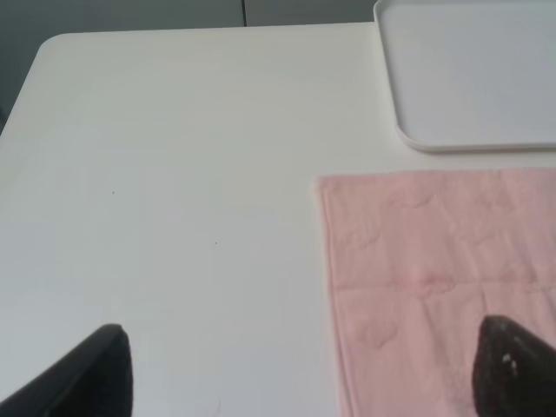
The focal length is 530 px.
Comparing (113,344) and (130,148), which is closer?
(113,344)

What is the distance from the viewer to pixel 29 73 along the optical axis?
0.597 meters

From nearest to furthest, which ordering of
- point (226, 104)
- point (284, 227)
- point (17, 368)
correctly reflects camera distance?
point (17, 368) < point (284, 227) < point (226, 104)

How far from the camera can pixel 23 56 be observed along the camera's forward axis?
709 millimetres

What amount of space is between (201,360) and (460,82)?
1.323ft

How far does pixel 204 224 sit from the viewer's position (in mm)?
465

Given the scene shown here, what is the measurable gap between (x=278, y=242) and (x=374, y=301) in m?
0.094

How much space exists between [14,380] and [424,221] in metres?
0.345

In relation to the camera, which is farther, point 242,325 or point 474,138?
point 474,138

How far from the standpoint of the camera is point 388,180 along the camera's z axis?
0.495 m

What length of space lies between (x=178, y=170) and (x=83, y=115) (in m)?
0.133

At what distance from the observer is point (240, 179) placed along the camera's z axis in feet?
1.634

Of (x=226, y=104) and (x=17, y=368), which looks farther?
(x=226, y=104)

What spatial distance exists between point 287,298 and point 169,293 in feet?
0.307

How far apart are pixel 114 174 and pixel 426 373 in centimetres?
32.5

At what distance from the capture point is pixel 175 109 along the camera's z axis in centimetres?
55.8

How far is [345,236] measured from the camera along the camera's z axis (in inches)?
17.95

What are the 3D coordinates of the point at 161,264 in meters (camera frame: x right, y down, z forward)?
(-0.097, 0.049, 0.440)

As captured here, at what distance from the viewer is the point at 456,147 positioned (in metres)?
0.516

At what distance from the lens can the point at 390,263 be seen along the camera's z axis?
1.437 feet

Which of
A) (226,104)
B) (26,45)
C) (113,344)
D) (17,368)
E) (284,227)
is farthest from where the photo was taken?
(26,45)

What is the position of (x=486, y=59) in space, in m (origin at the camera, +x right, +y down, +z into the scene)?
(0.236, -0.165, 0.603)

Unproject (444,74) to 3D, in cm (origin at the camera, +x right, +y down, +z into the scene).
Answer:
(18.5, -14.5, 58.9)
